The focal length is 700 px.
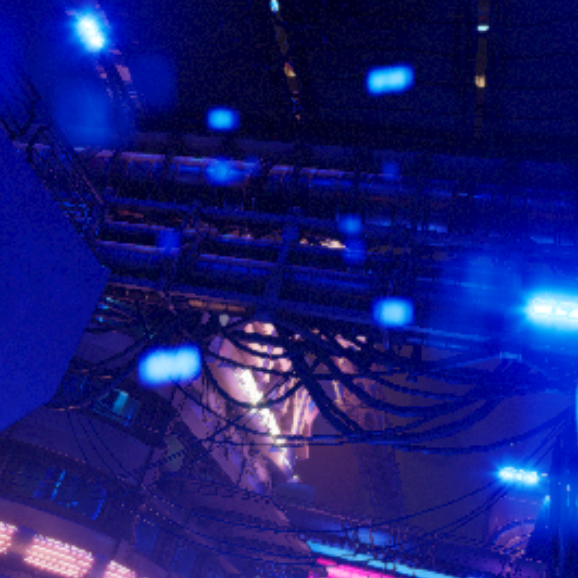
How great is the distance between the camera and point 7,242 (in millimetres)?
11340

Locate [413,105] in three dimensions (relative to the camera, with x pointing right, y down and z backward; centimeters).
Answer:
(289, -429, -1558)

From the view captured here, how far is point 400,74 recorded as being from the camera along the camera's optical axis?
14931mm

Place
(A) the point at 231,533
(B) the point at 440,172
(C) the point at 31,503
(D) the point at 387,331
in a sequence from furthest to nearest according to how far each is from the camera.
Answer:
(A) the point at 231,533 > (C) the point at 31,503 > (B) the point at 440,172 > (D) the point at 387,331

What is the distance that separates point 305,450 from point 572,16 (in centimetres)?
3085

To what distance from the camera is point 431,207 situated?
51.9ft

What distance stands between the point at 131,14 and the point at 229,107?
3.28m

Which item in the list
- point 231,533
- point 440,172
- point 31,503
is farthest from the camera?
point 231,533

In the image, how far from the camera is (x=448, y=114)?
15543 millimetres

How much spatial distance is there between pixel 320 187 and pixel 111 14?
20.8 ft

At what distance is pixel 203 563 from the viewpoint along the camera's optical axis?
3272cm

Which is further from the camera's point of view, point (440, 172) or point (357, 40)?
point (440, 172)

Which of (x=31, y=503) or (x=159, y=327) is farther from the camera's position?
(x=31, y=503)

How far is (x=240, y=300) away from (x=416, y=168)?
551cm

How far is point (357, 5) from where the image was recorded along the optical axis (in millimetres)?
13540

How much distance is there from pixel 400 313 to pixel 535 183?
15.9 feet

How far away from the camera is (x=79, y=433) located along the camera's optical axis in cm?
2317

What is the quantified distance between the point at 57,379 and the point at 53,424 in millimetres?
10529

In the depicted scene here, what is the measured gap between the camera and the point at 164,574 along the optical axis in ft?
91.0

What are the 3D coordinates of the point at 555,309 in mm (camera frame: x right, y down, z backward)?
(3604, 223, -9472)

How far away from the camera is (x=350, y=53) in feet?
48.4

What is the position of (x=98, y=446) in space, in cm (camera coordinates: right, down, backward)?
(-612, 491, -2335)

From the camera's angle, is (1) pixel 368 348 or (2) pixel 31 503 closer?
(1) pixel 368 348
